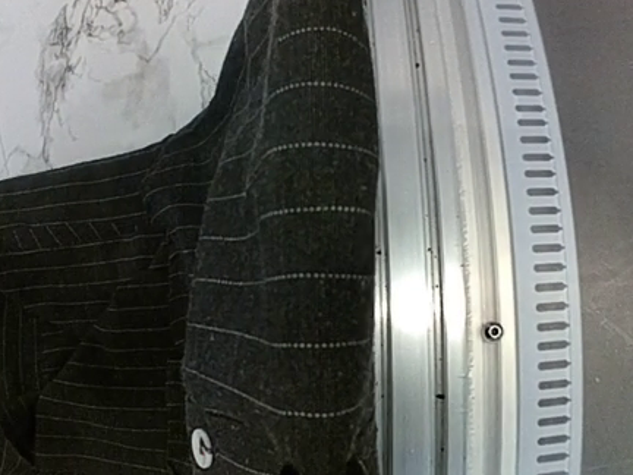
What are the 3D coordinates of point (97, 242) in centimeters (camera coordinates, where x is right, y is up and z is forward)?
(-13.4, -0.4, 28.2)

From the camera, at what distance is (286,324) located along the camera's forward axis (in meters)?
0.091

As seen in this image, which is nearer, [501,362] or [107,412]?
[501,362]

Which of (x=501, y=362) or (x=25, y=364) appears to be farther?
(x=25, y=364)

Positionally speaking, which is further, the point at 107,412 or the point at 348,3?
the point at 107,412

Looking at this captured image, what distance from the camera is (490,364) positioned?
247 millimetres

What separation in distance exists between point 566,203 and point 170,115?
0.801 ft

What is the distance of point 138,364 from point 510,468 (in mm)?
217

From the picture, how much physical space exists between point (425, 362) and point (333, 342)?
17.8 centimetres

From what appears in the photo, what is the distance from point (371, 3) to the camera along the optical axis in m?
0.294

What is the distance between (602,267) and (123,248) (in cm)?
27.9

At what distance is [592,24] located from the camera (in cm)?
27.3

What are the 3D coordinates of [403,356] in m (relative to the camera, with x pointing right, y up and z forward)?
(0.046, -0.063, 0.253)

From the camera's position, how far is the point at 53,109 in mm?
311

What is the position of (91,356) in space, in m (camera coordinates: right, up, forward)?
(-0.137, -0.073, 0.274)

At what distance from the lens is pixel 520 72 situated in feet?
0.894

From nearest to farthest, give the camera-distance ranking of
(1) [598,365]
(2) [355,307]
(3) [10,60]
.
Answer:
(2) [355,307], (1) [598,365], (3) [10,60]

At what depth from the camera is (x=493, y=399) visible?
0.243 m

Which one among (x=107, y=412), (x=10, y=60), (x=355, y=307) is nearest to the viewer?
(x=355, y=307)

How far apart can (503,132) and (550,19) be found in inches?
3.68

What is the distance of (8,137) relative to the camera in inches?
12.32

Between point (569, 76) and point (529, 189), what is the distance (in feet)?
0.269

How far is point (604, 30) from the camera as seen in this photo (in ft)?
0.890
